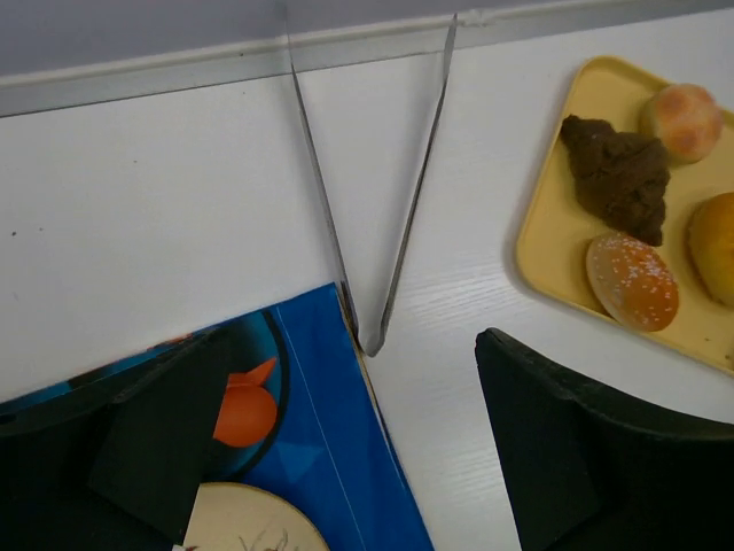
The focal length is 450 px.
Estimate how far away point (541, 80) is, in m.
0.38
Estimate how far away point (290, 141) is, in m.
0.35
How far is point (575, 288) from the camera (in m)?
0.36
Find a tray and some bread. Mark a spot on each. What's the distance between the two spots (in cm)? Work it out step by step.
Tray: pixel (610, 91), depth ≈ 38.5 cm
Bread: pixel (633, 284), depth ≈ 32.7 cm
Offset across the image ≈ 16.7 cm
Depth offset = 38.5 - 32.7 = 5.8 cm
Total distance = √(offset across the image² + depth offset²) = √(16.7² + 5.8²) = 17.7 cm
